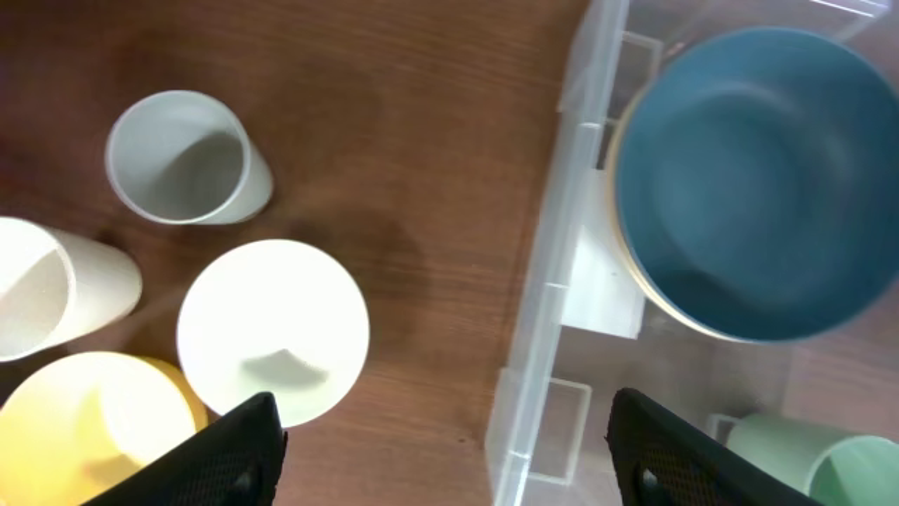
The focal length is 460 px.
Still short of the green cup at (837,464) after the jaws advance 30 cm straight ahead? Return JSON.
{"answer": false}
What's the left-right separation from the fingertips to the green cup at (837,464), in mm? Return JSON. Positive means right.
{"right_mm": 265}
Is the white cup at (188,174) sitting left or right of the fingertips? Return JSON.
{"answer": "left"}
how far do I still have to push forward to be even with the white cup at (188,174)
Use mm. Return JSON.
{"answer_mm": 246}
